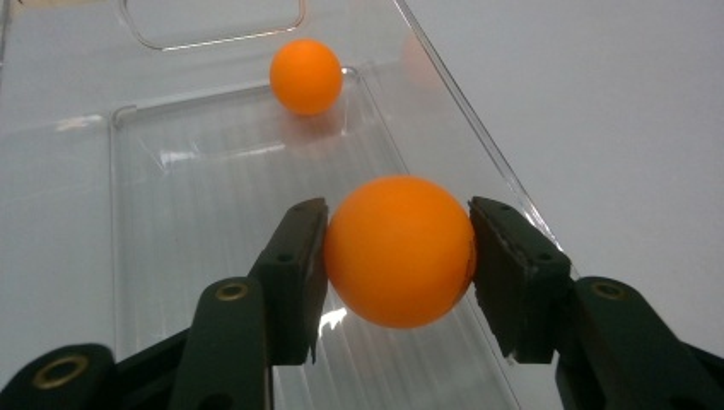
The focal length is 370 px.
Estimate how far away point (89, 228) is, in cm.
18.3
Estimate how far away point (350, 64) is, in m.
0.249
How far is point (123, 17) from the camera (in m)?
0.255
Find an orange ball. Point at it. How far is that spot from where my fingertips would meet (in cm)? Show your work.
Where the fingertips would meet: at (393, 229), depth ≈ 11.4 cm
Orange ball: at (304, 70), depth ≈ 19.0 cm
Forward = object depth - fingertip depth = 19.0 - 11.4 = 7.6 cm
Right of the fingertips ≈ -3.9 cm
Down from the fingertips ≈ -7.6 cm
Distance = sqrt(forward^2 + right^2 + down^2) = sqrt(7.6^2 + (-3.9)^2 + (-7.6)^2) = 11.4 cm
